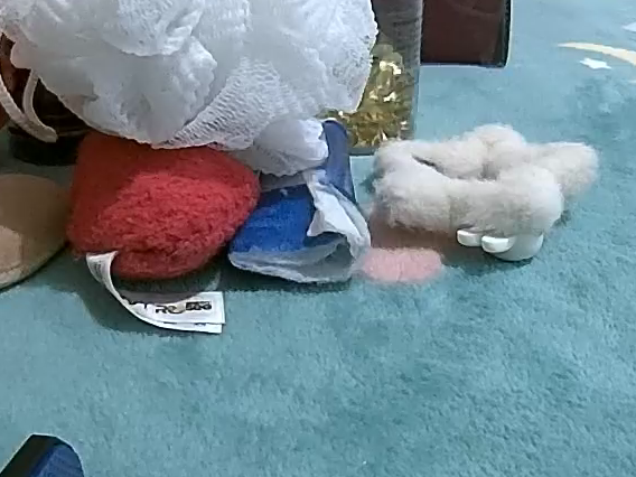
### If the image were cropped to keep only x >= width / 2, would the red sponge be cut out?
yes

### Which side of the red sponge would you tap to send it away from the middle of the picture, right or left?
right

